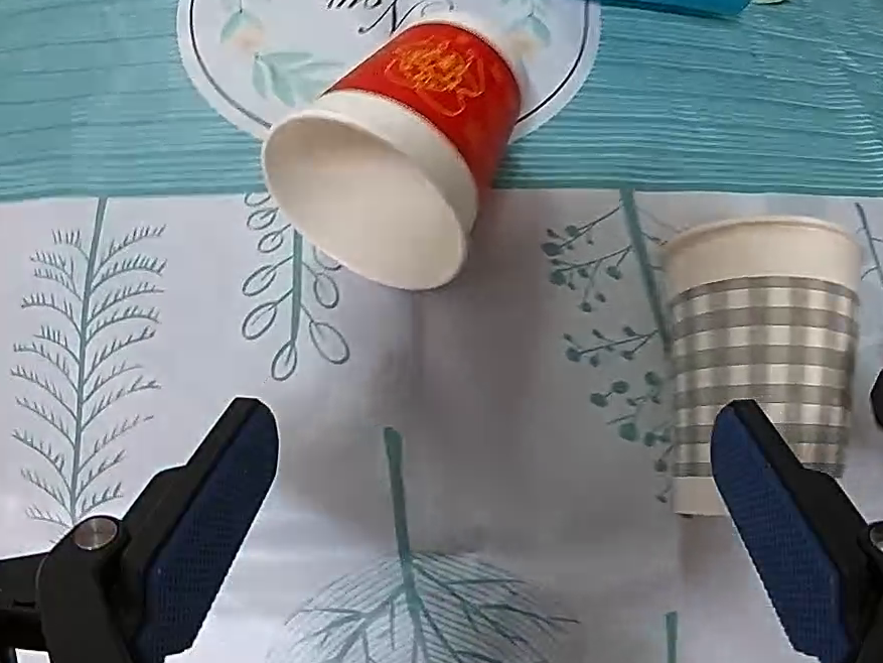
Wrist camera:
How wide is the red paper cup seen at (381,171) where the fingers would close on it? approx. 0.058 meters
